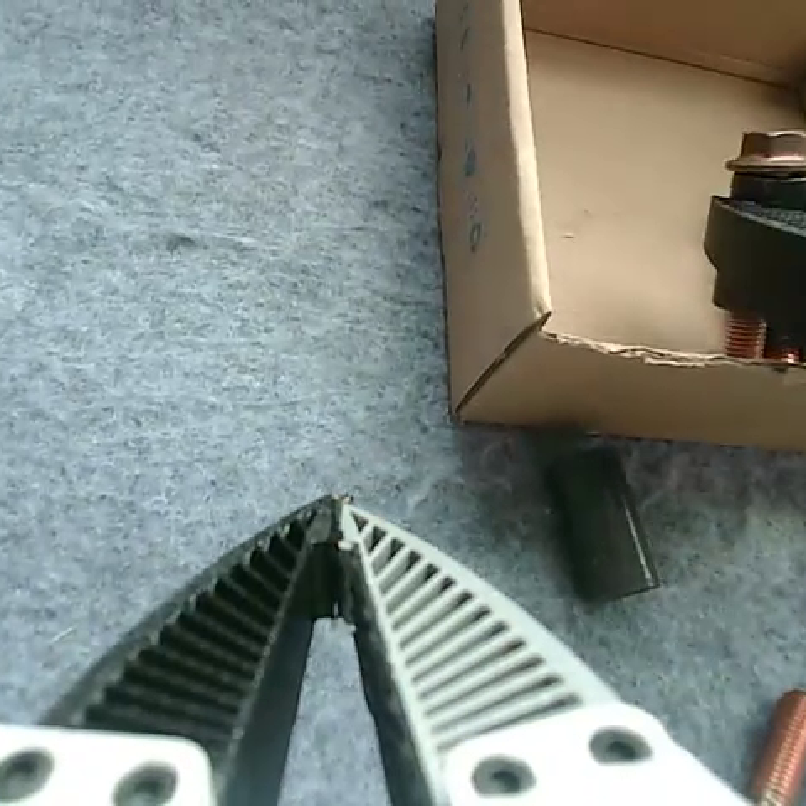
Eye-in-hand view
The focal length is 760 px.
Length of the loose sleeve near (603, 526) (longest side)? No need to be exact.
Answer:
about 4 centimetres
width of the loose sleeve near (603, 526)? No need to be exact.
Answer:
about 2 centimetres
